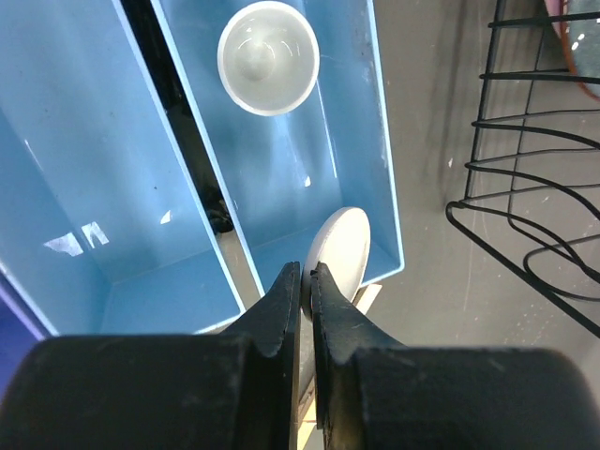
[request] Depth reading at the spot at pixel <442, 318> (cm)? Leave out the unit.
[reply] 33.1
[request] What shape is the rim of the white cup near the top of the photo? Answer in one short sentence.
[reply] The rim of the cup is round.
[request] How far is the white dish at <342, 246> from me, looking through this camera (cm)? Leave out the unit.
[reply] 15.6
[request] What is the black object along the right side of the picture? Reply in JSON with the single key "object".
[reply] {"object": "wire rack"}
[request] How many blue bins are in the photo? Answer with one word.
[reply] Two
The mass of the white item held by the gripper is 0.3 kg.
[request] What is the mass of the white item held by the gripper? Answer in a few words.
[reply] 0.3 kg
